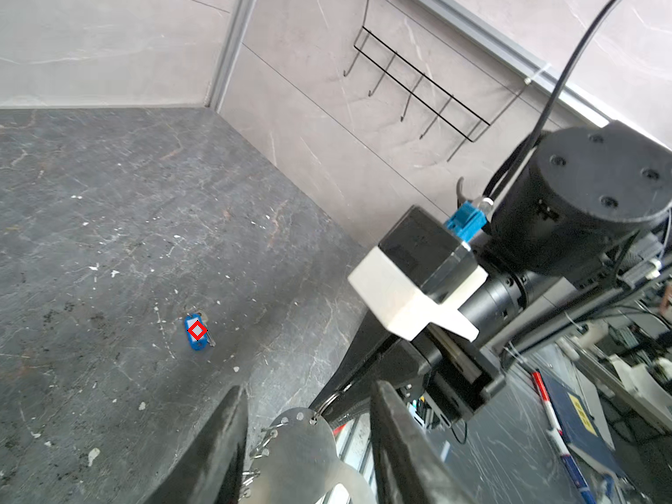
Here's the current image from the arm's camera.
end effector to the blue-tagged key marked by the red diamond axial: 0.243m
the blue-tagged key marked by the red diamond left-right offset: 0.148m left
